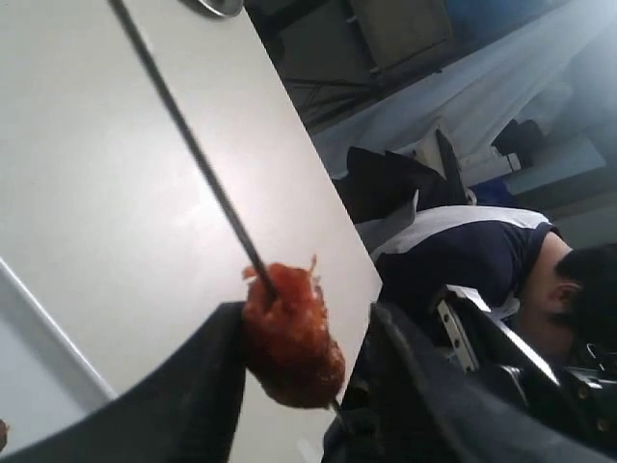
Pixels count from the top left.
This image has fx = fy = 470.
Pixel <583, 200>: more than 200cm from the lens or not? (Y/N)
Y
Pixel <258, 402>: more than 100cm from the lens or not? (Y/N)
N
Pixel <142, 273>: more than 90cm from the lens or not? (Y/N)
N
Pixel <426, 17>: more than 200cm from the lens or not? (Y/N)
Y
Pixel <332, 137>: more than 350cm from the lens or not? (Y/N)
N
